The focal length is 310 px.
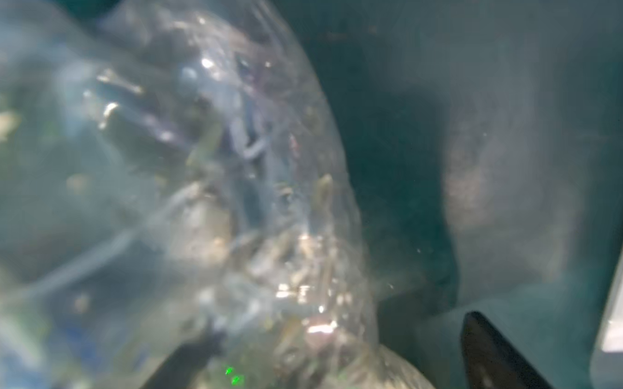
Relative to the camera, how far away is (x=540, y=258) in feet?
0.31

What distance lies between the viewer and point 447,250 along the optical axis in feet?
0.31

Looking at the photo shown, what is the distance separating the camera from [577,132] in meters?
0.08

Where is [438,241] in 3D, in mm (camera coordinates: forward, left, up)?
(94, -39, -13)

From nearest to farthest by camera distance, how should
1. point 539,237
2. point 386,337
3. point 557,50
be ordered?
point 557,50
point 539,237
point 386,337

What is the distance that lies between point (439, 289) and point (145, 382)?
3.23 inches

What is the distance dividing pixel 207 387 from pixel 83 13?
0.09 m

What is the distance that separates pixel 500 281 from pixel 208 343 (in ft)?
0.28

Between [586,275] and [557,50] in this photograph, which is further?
[586,275]

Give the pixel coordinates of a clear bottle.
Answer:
(176, 187)

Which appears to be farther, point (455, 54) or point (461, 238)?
point (461, 238)

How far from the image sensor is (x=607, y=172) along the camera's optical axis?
0.268 feet

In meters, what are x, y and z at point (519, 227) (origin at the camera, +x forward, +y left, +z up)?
(0.091, -0.063, -0.009)

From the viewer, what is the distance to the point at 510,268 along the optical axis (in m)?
0.10

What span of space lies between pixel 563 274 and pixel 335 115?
8.7 cm

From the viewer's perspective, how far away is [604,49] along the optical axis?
6.8 cm

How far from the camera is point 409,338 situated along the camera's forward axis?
11.2cm

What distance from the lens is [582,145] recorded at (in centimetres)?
7.9
